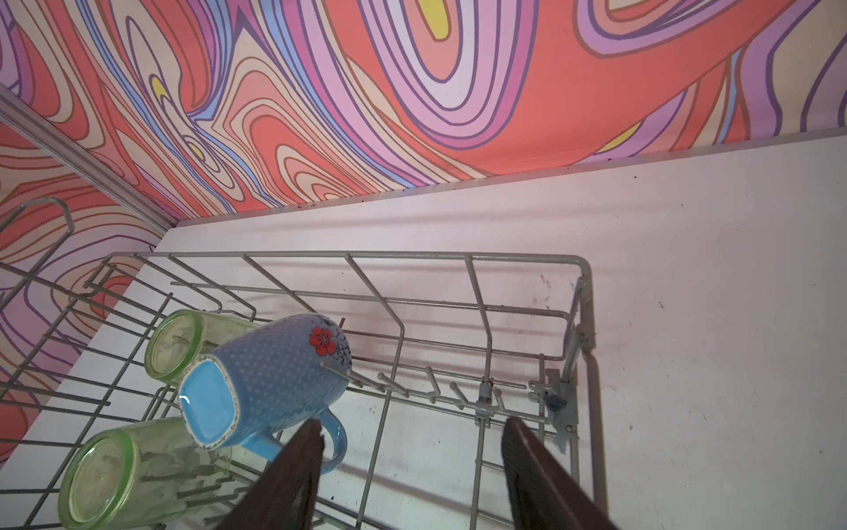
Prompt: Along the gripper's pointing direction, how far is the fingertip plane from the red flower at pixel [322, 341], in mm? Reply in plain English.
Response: Ignoring sideways offset, the red flower at pixel [322, 341] is ahead of the fingertips along the tool axis by 128 mm.

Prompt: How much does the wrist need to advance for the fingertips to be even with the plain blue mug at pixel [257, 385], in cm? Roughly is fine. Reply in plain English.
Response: Only counting the approach direction, the plain blue mug at pixel [257, 385] is forward of the fingertip plane by 7 cm.

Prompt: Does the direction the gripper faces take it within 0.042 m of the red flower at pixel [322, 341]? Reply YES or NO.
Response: NO

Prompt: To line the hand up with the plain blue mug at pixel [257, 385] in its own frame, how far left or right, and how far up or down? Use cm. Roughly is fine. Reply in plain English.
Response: Aligning the claw with the plain blue mug at pixel [257, 385] in gripper coordinates takes 9 cm to the left and 6 cm down.

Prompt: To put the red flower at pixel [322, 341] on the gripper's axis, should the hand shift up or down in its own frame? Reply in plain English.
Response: In the tool frame, pointing straight at the red flower at pixel [322, 341] requires the gripper to move down.

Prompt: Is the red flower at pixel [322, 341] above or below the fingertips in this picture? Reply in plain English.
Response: The red flower at pixel [322, 341] appears above the fingertips in the picture.

